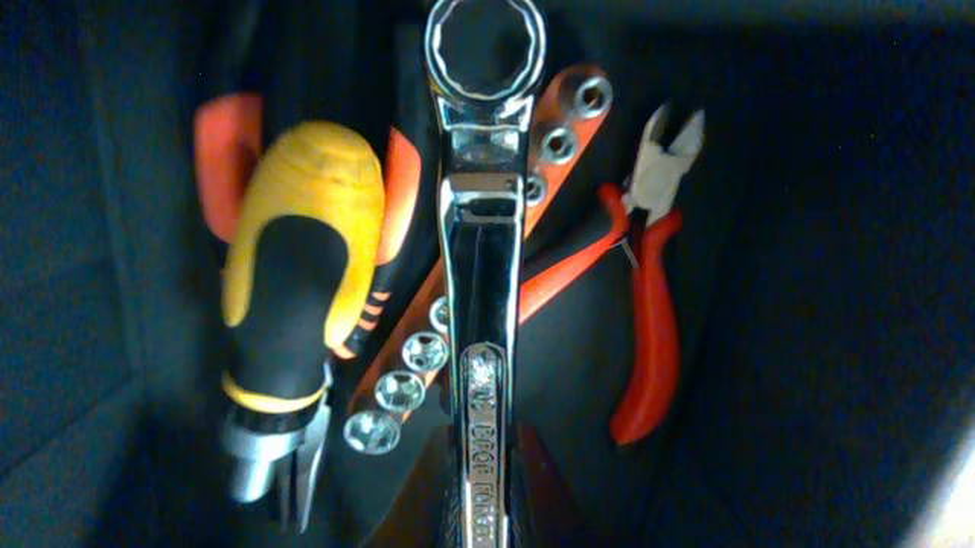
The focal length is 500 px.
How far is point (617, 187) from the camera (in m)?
0.131
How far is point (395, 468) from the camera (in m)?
0.170
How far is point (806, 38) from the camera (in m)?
0.115
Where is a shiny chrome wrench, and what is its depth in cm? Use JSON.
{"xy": [482, 113], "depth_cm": 7.1}
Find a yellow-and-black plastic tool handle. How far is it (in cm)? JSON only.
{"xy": [299, 268], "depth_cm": 10.2}
